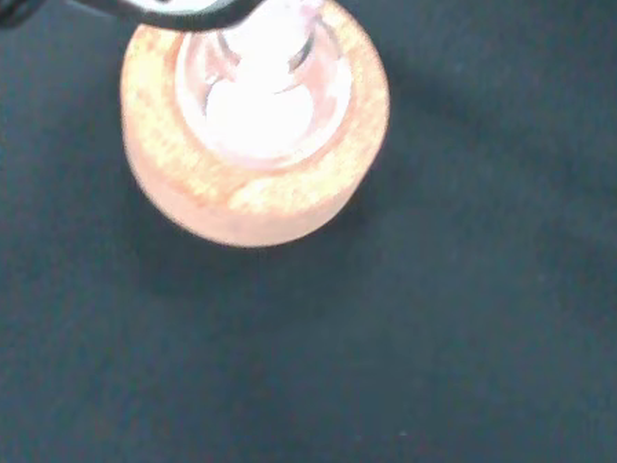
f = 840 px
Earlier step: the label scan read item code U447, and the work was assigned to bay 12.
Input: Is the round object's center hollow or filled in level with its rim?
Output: Its center looks hollow, with a bright opening inside the rim.
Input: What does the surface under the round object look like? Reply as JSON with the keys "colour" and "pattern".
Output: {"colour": "dark blue-grey", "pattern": "plain"}
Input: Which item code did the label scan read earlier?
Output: U447
Input: From the camera's point of view, is the point at x=601, y=135 or the point at x=277, y=294 farther away?
Output: the point at x=601, y=135
Input: Is the spot seen at x=252, y=126 nearer to the point the photo was taken from than the point at x=379, y=18?
Output: yes
Input: Estimate the camera's range to the point at x=83, y=272.
Output: It's roughly 253 mm from the lens.
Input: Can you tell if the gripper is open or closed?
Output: No, not clearly visible
